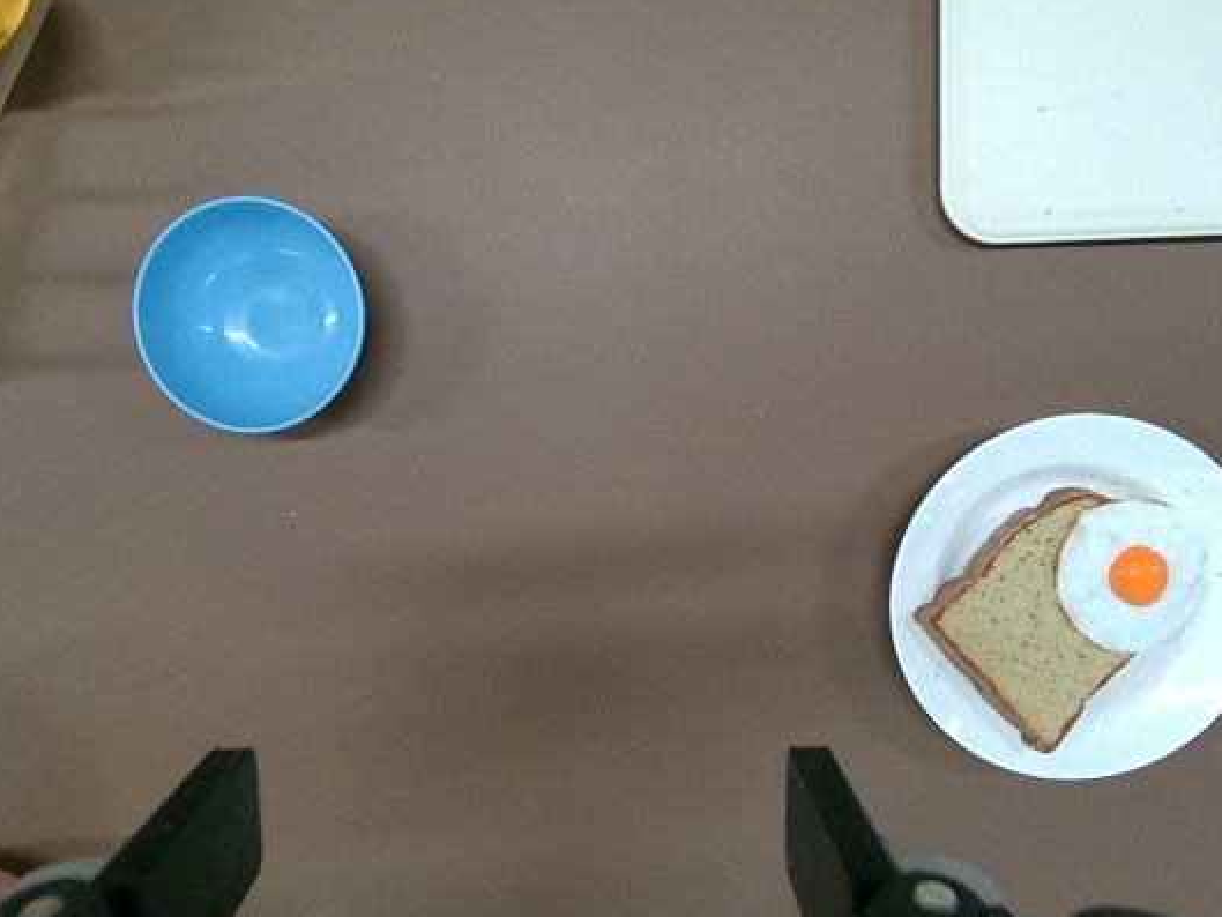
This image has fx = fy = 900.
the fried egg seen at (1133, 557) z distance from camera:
51.8 cm
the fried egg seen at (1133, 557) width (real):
8.2 cm
